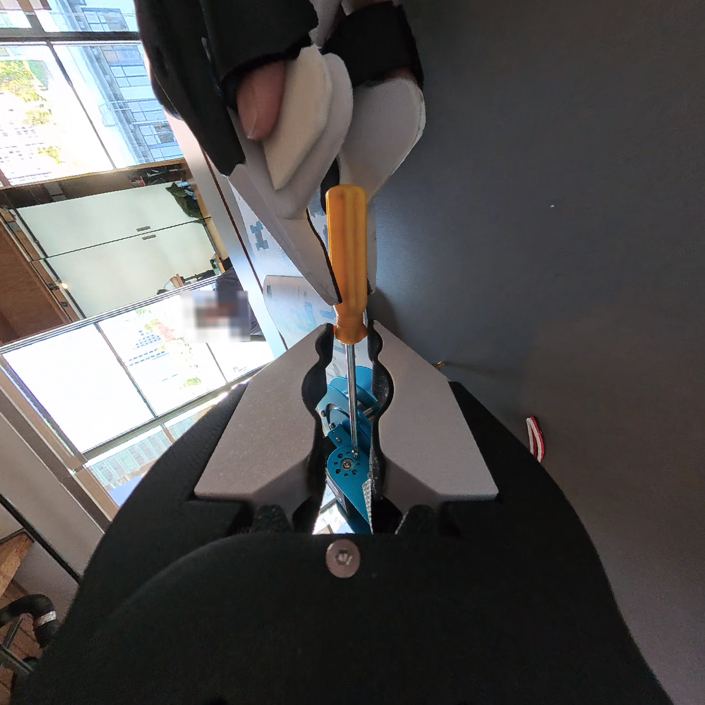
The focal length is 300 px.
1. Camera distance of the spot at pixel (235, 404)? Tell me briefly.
The spot at pixel (235, 404) sits about 8.7 cm away.
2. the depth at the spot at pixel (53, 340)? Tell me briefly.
I'd estimate 271.2 cm.
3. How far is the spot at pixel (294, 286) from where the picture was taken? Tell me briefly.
It's roughly 37.0 cm from the lens.
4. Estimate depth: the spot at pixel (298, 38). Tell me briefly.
Depth: 9.1 cm.
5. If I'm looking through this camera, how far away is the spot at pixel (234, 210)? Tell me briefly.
46.7 cm, roughly.
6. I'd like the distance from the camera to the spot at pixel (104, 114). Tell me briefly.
Around 267.8 cm.
